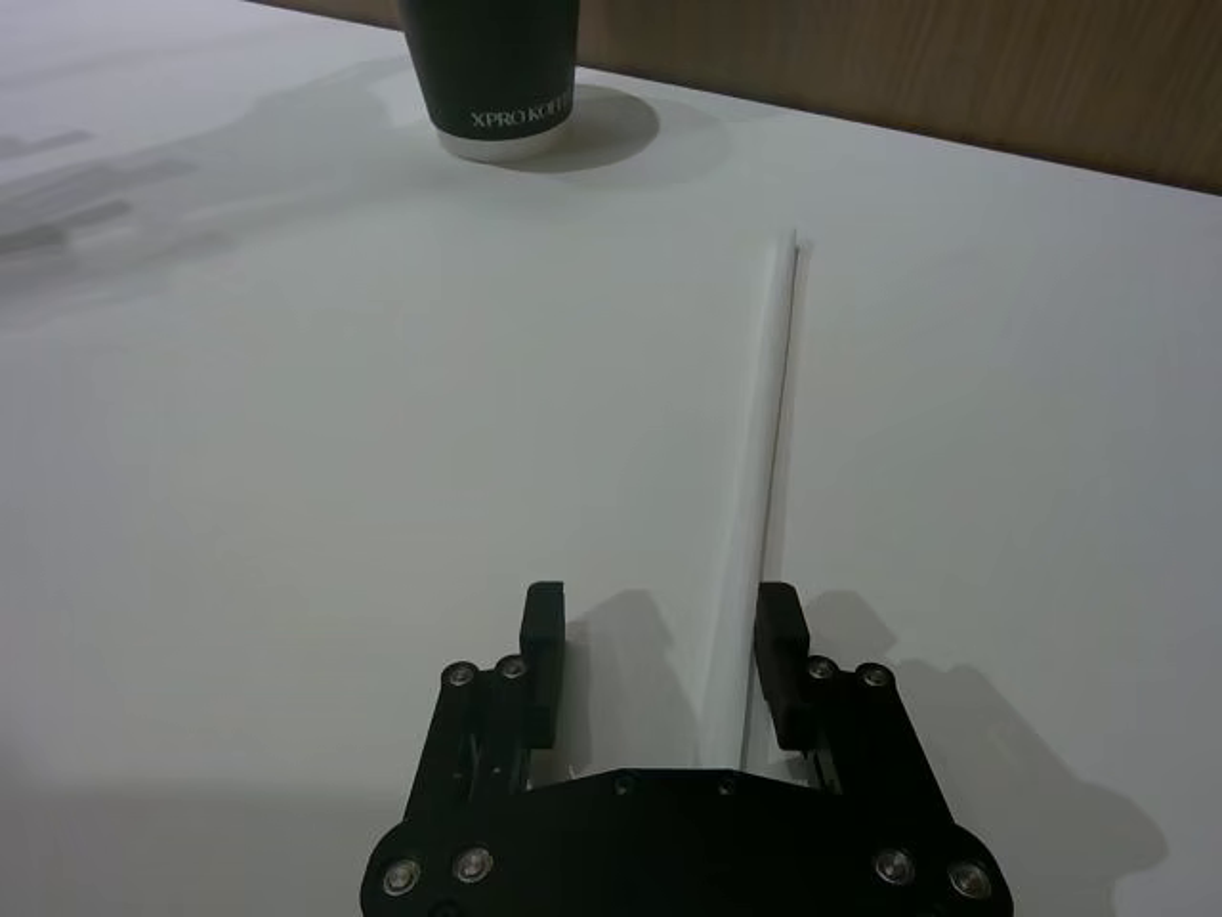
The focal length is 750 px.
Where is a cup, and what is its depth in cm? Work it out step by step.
Position in the image: (493, 62)
Edges: (419, 81), (573, 81)
Apparent size = 573 - 419 = 154 px
Physical size ~ 6.6 cm
Depth = focal length * physical size / apparent size = 750 * 6.6 / 154 = 32.1 cm
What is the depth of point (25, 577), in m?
0.195
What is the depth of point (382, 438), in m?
0.229
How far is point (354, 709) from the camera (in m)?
0.171
